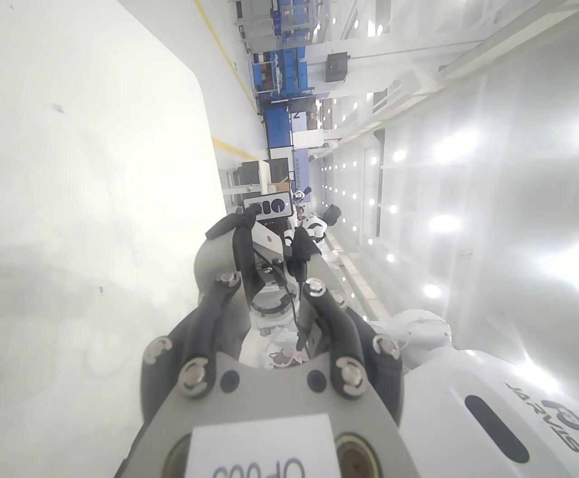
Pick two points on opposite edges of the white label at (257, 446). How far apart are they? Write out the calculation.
True size: about 3.4 cm
Endpoints: (190, 446), (334, 446)
Apparent size = 334 - 190 = 144 px
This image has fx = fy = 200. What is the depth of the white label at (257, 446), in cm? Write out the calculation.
Depth = focal length * true size / apparent size = 200 * 3.4 / 144 = 4.7 cm
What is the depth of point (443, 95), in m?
4.135
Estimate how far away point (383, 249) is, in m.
5.917
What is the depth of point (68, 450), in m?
0.201
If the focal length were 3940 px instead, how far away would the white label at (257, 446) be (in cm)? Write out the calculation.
Depth = focal length * true size / apparent size = 3940 * 3.4 / 144 = 93.0 cm
